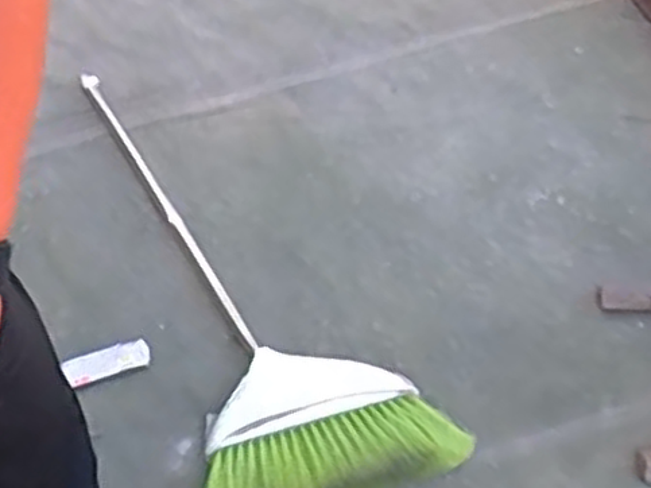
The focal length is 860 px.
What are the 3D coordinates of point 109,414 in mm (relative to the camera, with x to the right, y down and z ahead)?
(-246, 195, 1004)

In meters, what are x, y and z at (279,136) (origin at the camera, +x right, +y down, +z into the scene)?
(-0.067, -0.158, 1.263)

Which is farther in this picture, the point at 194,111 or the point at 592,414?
the point at 194,111

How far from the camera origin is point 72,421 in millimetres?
750

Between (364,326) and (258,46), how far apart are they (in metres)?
0.543

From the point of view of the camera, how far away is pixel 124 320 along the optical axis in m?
1.080

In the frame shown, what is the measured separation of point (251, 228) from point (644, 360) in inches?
20.32

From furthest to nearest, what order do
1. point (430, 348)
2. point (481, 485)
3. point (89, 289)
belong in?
point (89, 289), point (430, 348), point (481, 485)

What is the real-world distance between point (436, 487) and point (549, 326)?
24.7 centimetres

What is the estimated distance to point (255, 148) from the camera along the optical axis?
1250 millimetres

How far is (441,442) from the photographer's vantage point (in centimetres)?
92.0

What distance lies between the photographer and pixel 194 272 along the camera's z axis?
3.630 ft

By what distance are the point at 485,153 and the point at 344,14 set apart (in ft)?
1.226

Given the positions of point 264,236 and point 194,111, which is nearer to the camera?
point 264,236

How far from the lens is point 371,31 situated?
141.9 cm

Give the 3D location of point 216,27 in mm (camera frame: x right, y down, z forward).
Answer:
(-180, -358, 1417)

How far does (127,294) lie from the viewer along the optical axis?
1108 mm

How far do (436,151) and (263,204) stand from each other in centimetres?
26.0

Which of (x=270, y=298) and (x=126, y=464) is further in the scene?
(x=270, y=298)

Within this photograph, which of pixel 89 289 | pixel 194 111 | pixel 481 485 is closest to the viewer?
pixel 481 485

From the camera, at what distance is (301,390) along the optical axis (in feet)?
3.129

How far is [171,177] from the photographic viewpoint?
1.188 m

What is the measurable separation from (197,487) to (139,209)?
0.416 m
